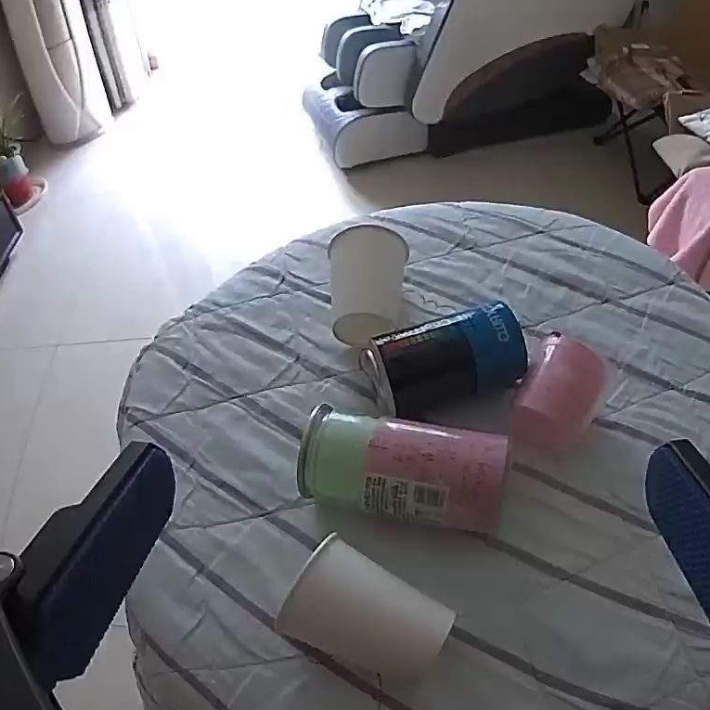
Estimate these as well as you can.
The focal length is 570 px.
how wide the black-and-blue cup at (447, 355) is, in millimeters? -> 63 mm
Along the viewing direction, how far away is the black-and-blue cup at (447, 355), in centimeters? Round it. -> 41 cm
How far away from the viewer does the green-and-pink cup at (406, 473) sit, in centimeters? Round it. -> 34 cm
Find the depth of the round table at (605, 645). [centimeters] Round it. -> 29 cm
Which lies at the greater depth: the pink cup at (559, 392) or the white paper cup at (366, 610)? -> the pink cup
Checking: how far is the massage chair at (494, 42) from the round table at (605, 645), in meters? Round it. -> 1.75 m
